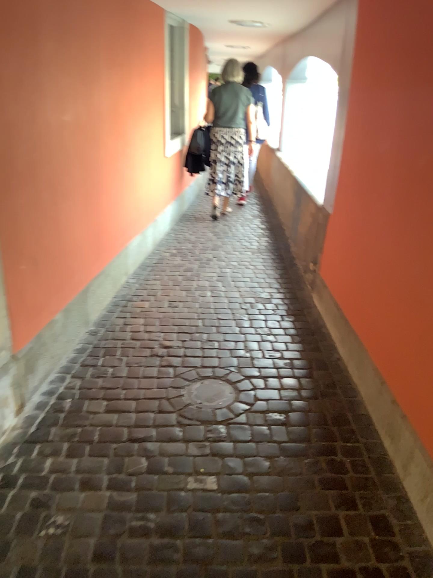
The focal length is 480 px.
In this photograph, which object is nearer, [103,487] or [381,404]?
[103,487]

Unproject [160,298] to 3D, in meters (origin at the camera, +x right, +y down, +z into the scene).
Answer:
(-0.39, 0.11, 3.39)

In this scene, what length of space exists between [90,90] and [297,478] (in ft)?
7.66

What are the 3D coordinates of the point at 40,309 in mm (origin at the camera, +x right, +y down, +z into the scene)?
(-861, 131, 2350)

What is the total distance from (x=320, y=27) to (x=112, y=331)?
8.61 feet

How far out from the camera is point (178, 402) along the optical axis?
7.58 ft

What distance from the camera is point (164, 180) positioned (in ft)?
15.9

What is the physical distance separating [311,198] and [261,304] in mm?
869

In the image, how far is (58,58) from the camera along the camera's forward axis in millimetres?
2338

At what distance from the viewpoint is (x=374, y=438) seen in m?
2.10

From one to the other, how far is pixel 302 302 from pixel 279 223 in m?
1.73

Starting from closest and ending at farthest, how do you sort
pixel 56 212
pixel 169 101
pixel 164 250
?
pixel 56 212 → pixel 164 250 → pixel 169 101

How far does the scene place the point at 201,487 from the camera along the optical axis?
1.84 meters

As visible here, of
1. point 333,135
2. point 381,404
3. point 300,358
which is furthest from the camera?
point 333,135

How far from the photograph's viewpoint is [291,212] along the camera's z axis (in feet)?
14.5

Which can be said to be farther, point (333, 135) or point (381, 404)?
point (333, 135)

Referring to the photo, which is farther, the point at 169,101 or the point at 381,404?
the point at 169,101

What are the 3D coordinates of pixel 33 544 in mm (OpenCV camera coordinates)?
(-610, 877, 1604)

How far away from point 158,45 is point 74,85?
197 centimetres

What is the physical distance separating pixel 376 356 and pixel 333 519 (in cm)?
74

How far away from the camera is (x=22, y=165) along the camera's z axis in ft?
6.83

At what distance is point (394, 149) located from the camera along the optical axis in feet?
6.64

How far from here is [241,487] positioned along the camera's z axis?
6.04 ft
